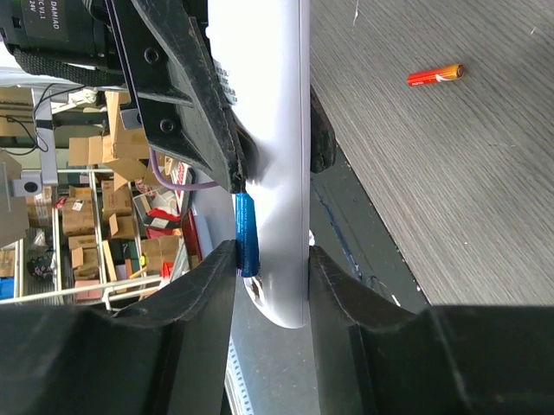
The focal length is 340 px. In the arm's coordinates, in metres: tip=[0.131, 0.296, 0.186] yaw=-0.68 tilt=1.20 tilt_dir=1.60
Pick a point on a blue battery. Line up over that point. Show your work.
Blue battery: pixel (245, 213)
Going straight down, the gripper lands at: (484, 223)
Offset right in the picture: about 0.015 m (measured parallel to the ground, though from here the point appears left of the landing spot)
Offset up in the picture: about 0.018 m
Picture right, in the arm's axes = (cos(yaw), sin(yaw)) = (cos(-0.68), sin(-0.68)) = (0.778, -0.629)
Picture up, in the arm's axes = (-sin(yaw), cos(yaw)) = (0.629, 0.778)
Move = offset right * picture right + offset up * picture up = 0.015 * (0.778, -0.629) + 0.018 * (0.629, 0.778) = (0.023, 0.005) m
Target = tip + move = (0.131, 0.296) + (0.023, 0.005) = (0.154, 0.301) m
Distance to move = sqrt(0.023^2 + 0.005^2) = 0.024 m
Lined up before the move (within 0.02 m)? 0.024 >= 0.02, so no
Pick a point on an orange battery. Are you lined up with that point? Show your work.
Orange battery: pixel (453, 73)
Going straight down, the gripper lands at: (484, 223)
Offset right in the picture: about -0.021 m
Offset up in the picture: about 0.107 m
Picture right, in the arm's axes = (cos(yaw), sin(yaw)) = (cos(-0.68), sin(-0.68)) = (0.778, -0.629)
Picture up, in the arm's axes = (-sin(yaw), cos(yaw)) = (0.629, 0.778)
Move = offset right * picture right + offset up * picture up = -0.021 * (0.778, -0.629) + 0.107 * (0.629, 0.778) = (0.051, 0.096) m
Target = tip + move = (0.131, 0.296) + (0.051, 0.096) = (0.182, 0.392) m
Distance to move = sqrt(0.051^2 + 0.096^2) = 0.109 m
Lined up (within 0.02 m)? 0.109 >= 0.02, so no
